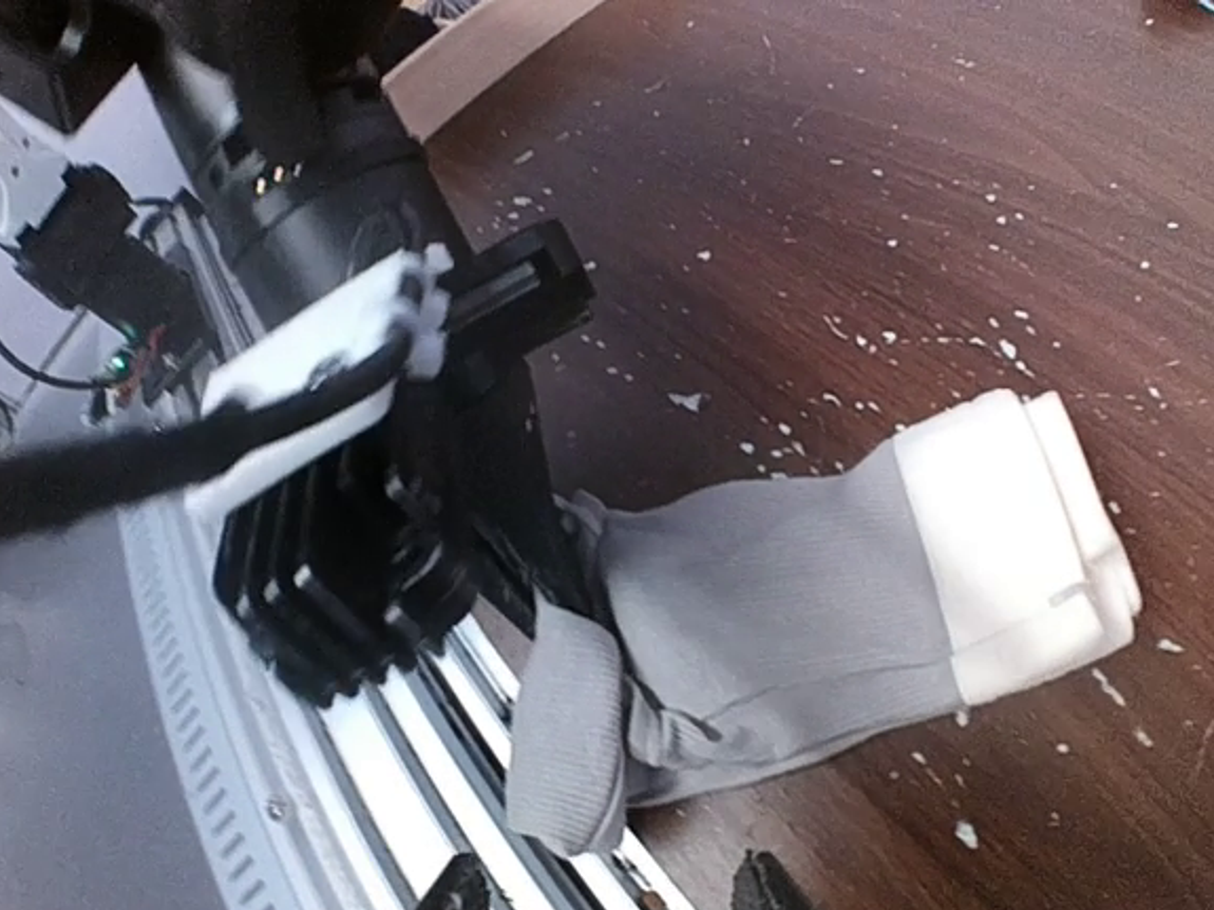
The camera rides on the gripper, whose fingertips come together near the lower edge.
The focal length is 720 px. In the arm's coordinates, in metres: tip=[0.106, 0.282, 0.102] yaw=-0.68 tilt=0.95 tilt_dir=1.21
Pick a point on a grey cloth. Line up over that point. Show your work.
Grey cloth: at (773, 607)
Spot straight below the gripper: (754, 859)
Offset right in the image ≈ 0.013 m
Offset up in the image ≈ 0.065 m
Image right, in the arm's axes = (cos(yaw), sin(yaw)) = (cos(-0.68), sin(-0.68)) = (0.778, -0.629)
Image up, in the arm's axes = (-sin(yaw), cos(yaw)) = (0.629, 0.778)
Move = offset right · image right + offset up · image up = 0.013 · (0.778, -0.629) + 0.065 · (0.629, 0.778) = (0.051, 0.042) m
Goal = tip + move = (0.106, 0.282) + (0.051, 0.042) = (0.157, 0.324) m
Distance to move = √(0.051² + 0.042²) = 0.066 m
Already lined up (within 0.02 m)? 0.066 ≥ 0.02, so no
